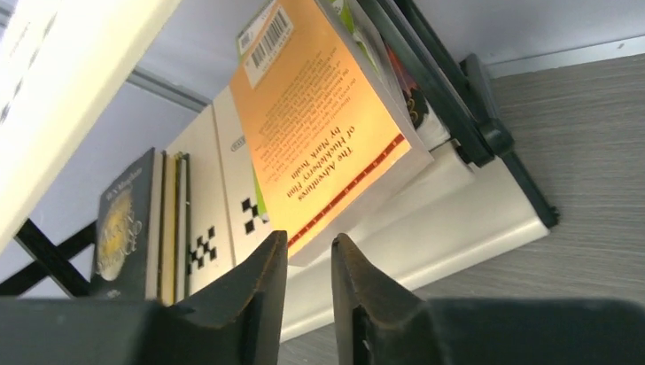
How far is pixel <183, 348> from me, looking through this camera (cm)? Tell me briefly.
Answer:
The depth is 4.5 centimetres.
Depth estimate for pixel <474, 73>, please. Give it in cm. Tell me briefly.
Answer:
40.5 centimetres.
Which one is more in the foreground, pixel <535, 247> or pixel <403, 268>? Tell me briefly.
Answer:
Pixel <535, 247> is nearer the lens.
